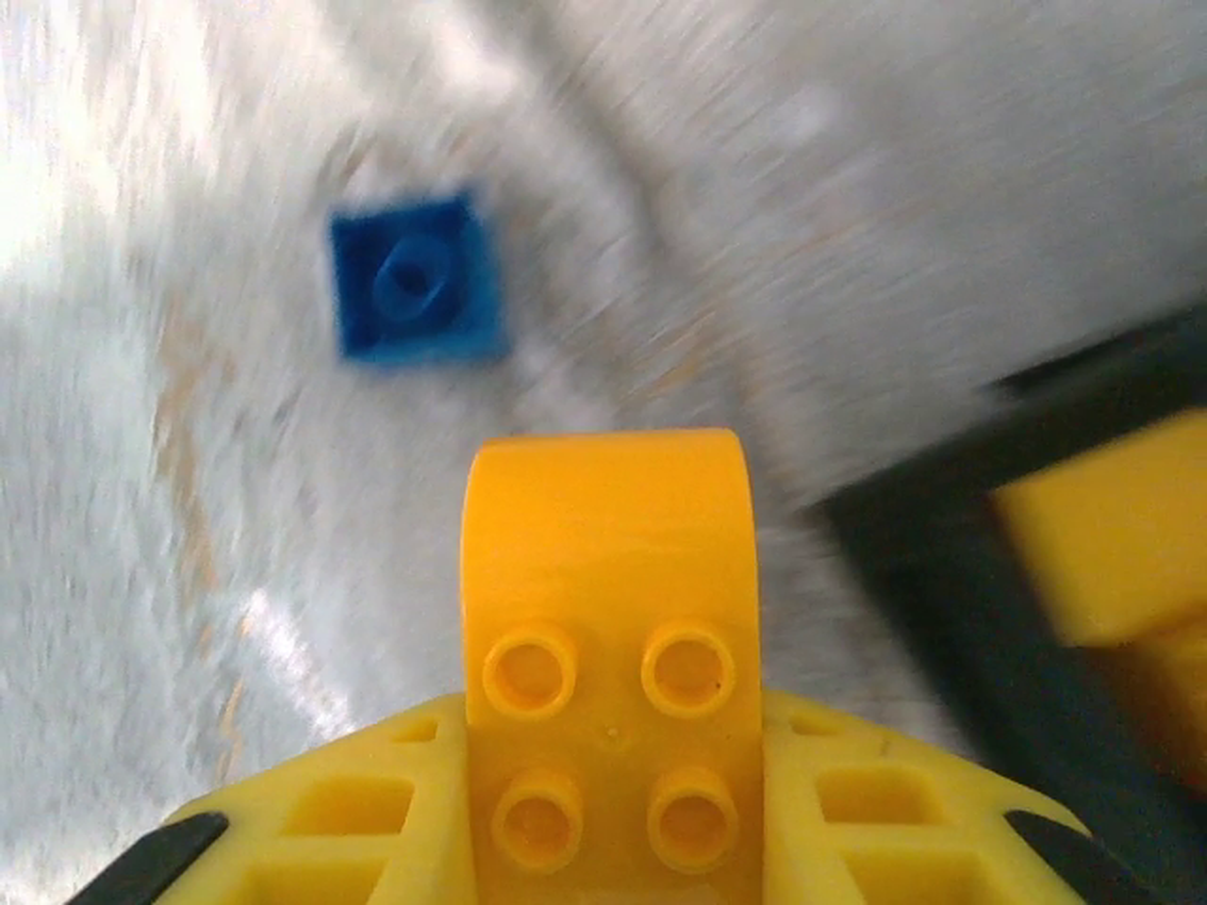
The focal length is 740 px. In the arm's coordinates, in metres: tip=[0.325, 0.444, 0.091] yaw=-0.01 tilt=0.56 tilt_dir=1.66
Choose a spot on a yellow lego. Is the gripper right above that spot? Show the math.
Yellow lego: at (608, 643)
Where the gripper would land: (614, 732)
Offset right in the image ≈ 0.000 m
Offset up in the image ≈ 0.014 m
Image right, in the arm's axes = (cos(yaw), sin(yaw)) = (cos(-0.01), sin(-0.01)) = (1.000, -0.010)
Image up, in the arm's axes = (-sin(yaw), cos(yaw)) = (0.010, 1.000)
Move = offset right × image right + offset up × image up = 0.000 × (1.000, -0.010) + 0.014 × (0.010, 1.000) = (0.000, 0.014) m
Goal = tip + move = (0.325, 0.444) + (0.000, 0.014) = (0.325, 0.458) m
Distance to move = √(0.000² + 0.014²) = 0.014 m
Lined up (within 0.02 m)? 0.014 < 0.02, so yes
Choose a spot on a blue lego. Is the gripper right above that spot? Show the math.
Blue lego: at (417, 281)
Where the gripper would land: (614, 732)
Offset right in the image ≈ -0.042 m
Offset up in the image ≈ 0.078 m
Image right, in the arm's axes = (cos(yaw), sin(yaw)) = (cos(-0.01), sin(-0.01)) = (1.000, -0.010)
Image up, in the arm's axes = (-sin(yaw), cos(yaw)) = (0.010, 1.000)
Move = offset right × image right + offset up × image up = -0.042 × (1.000, -0.010) + 0.078 × (0.010, 1.000) = (-0.041, 0.078) m
Goal = tip + move = (0.325, 0.444) + (-0.041, 0.078) = (0.284, 0.522) m
Distance to move = √((-0.041)² + 0.078²) = 0.088 m
Lined up (within 0.02 m)? 0.088 ≥ 0.02, so no
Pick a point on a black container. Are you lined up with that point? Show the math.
Black container: at (981, 568)
Where the gripper would land: (614, 732)
Offset right in the image ≈ 0.057 m
Offset up in the image ≈ 0.019 m
Image right, in the arm's axes = (cos(yaw), sin(yaw)) = (cos(-0.01), sin(-0.01)) = (1.000, -0.010)
Image up, in the arm's axes = (-sin(yaw), cos(yaw)) = (0.010, 1.000)
Move = offset right × image right + offset up × image up = 0.057 × (1.000, -0.010) + 0.019 × (0.010, 1.000) = (0.057, 0.018) m
Goal = tip + move = (0.325, 0.444) + (0.057, 0.018) = (0.382, 0.462) m
Distance to move = √(0.057² + 0.018²) = 0.060 m
Lined up (within 0.02 m)? 0.060 ≥ 0.02, so no
